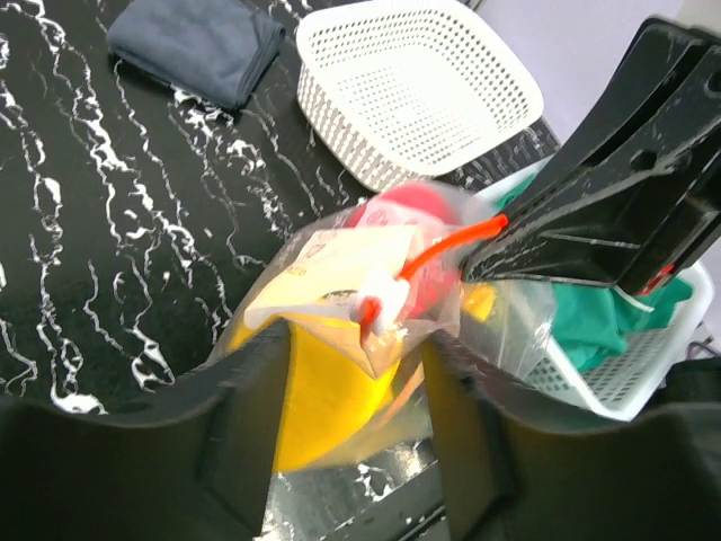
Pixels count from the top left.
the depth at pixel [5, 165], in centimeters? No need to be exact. Around 37 centimeters.
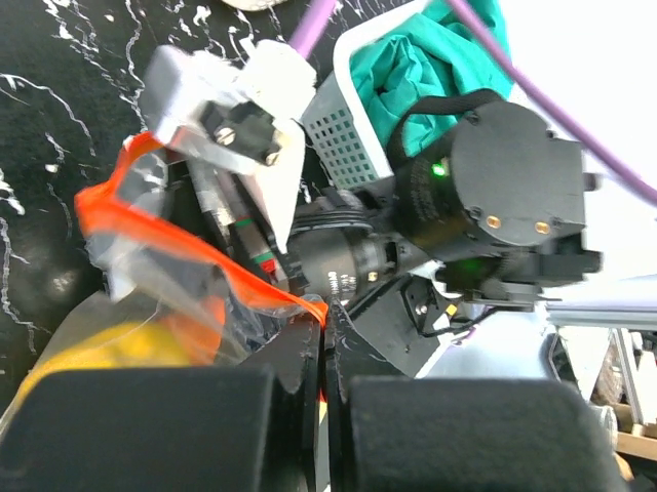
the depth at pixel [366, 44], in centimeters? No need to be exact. Around 33 centimeters.
